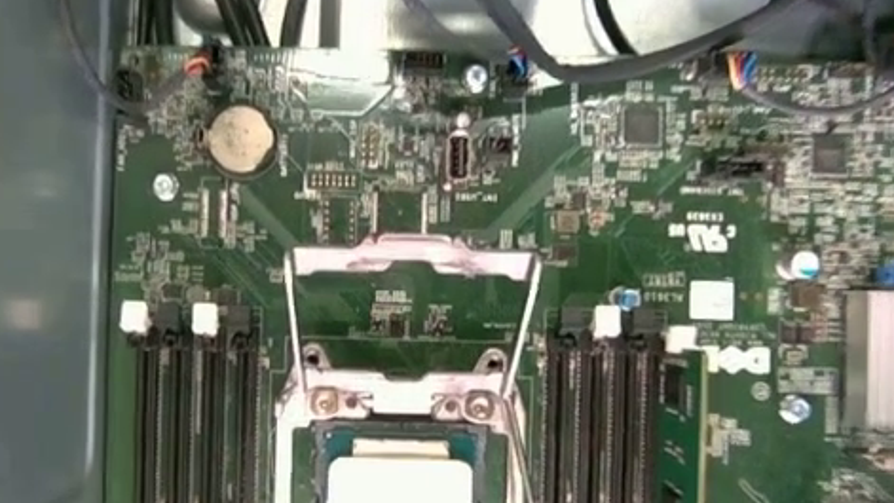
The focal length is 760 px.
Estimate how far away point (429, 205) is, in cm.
23.1
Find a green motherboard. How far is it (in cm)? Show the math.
Location: (610, 272)
Opposite edges: (108, 379), (846, 401)
Size in pixels = √((846 − 108)² + (401 − 379)²) = 738 px
Real size ≈ 22.6 cm
Distance from the camera = focal length × real size ÷ size in pixels = 760 × 22.6 ÷ 738 = 23.3 cm
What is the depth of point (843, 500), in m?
0.200
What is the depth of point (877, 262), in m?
0.229
